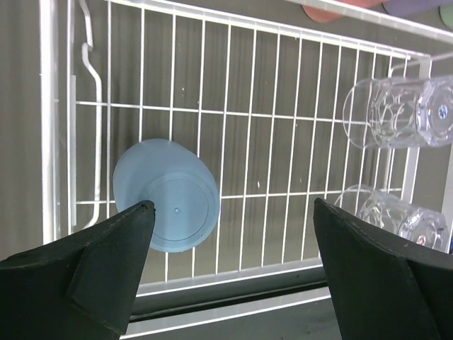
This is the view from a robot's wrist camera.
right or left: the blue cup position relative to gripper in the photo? Left
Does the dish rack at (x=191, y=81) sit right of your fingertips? Nope
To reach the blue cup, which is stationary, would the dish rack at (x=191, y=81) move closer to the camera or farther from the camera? Closer
